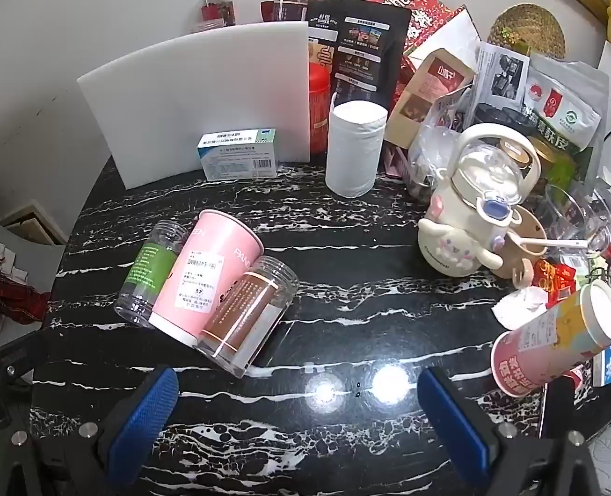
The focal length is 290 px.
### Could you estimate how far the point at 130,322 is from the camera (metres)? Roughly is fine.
~0.32 m

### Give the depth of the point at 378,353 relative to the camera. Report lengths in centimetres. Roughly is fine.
~29 cm

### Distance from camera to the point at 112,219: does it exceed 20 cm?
yes

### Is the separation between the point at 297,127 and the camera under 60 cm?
yes

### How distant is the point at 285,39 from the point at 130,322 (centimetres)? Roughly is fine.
~42 cm

